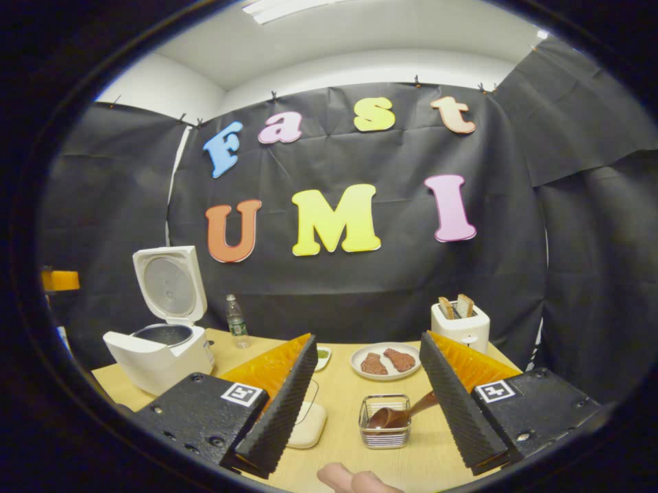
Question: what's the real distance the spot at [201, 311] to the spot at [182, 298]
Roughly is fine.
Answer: That's roughly 71 mm.

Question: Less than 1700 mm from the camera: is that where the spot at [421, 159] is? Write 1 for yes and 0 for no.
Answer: 1

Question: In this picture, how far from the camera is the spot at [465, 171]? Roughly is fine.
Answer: The camera is 732 mm from the spot at [465, 171].

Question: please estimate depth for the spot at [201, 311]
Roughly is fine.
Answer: 522 mm, roughly.

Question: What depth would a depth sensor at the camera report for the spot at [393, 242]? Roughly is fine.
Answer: Somewhere near 792 mm.

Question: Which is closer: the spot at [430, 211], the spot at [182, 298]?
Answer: The spot at [182, 298] is the nearer one.

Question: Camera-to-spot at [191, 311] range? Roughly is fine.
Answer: About 518 mm.

